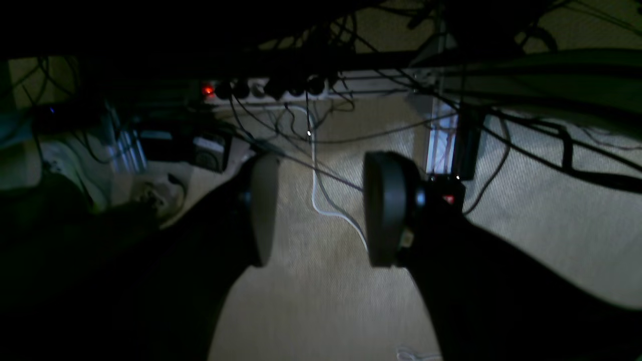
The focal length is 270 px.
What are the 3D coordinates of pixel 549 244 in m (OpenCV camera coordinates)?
(0.580, 0.160, 0.702)

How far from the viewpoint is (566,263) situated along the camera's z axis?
2.342 ft

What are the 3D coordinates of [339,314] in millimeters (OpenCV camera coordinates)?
(43, 416, 863)

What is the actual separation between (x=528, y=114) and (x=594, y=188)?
57.0 centimetres

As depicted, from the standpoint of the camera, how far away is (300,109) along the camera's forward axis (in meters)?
0.631

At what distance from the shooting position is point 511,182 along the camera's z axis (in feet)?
2.168

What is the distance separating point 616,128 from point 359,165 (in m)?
0.496

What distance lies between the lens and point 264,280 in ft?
2.788

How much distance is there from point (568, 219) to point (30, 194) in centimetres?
130.7

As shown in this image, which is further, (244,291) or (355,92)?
(244,291)

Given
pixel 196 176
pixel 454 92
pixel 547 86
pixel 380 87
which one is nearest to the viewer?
pixel 547 86

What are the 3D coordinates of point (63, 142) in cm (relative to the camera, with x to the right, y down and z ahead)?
(-70.7, -11.0, 72.3)

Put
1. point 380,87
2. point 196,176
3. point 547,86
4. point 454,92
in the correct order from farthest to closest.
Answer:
point 196,176, point 380,87, point 454,92, point 547,86

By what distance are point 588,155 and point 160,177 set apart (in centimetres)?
105.7

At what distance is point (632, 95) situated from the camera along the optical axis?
0.584ft

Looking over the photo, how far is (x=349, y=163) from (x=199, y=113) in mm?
378

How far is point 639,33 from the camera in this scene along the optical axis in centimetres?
52.4

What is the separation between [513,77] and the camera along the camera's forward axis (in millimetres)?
294

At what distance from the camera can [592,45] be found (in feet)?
1.786

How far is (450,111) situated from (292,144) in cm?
35.9

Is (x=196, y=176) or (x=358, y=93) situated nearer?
(x=358, y=93)

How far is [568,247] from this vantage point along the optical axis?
2.289 feet
